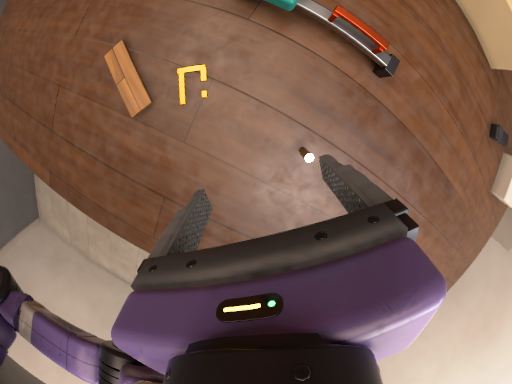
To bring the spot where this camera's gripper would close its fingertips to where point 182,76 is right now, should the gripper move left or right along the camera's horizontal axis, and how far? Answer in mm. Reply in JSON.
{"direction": "left", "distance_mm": 148}

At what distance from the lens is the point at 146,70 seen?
0.316 meters

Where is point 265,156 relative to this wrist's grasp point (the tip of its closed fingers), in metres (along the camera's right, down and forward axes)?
(0.012, -0.063, 0.208)

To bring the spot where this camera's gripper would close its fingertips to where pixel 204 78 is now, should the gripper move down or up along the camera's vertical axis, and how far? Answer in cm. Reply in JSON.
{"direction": "up", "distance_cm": 20.6}

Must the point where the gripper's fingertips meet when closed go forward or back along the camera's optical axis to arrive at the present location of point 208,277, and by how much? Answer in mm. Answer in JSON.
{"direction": "back", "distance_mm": 122}

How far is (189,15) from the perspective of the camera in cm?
27.2

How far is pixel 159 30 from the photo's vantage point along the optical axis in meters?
0.281

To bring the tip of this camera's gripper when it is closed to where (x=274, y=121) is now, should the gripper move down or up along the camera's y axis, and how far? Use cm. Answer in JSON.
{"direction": "up", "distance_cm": 12.7}

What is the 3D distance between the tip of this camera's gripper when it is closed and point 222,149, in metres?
0.229

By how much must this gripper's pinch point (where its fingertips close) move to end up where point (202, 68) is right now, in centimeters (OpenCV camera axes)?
(-10.7, -22.5, 13.3)

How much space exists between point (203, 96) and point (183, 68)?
7.3 cm

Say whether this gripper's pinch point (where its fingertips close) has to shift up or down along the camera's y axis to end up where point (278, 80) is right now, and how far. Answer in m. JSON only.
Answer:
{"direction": "up", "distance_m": 0.200}

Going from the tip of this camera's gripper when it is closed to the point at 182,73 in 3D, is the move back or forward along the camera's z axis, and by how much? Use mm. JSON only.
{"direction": "forward", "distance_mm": 135}

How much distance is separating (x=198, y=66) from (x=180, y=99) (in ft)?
0.241

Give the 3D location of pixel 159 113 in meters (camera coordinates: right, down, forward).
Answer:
(-0.197, -0.161, 0.356)

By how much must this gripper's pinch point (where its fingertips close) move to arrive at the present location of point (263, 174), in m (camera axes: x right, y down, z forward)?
(0.009, -0.028, 0.223)

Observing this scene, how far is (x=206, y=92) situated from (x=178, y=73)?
72 millimetres

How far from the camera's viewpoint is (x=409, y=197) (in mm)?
427

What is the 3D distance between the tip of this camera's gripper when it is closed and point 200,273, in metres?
0.127

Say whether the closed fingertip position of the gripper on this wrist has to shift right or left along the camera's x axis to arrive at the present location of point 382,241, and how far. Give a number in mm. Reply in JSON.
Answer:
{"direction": "right", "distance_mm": 34}
